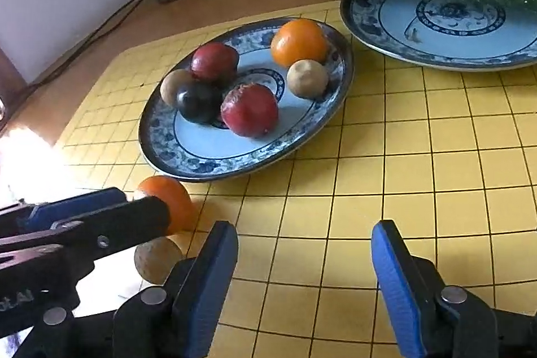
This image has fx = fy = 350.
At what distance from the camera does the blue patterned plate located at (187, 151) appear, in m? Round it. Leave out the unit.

0.21

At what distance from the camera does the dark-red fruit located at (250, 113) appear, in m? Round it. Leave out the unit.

0.18

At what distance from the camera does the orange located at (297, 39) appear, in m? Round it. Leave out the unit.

0.21

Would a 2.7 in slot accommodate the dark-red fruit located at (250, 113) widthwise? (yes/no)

Yes

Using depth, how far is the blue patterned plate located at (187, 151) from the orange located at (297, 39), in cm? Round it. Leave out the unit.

10

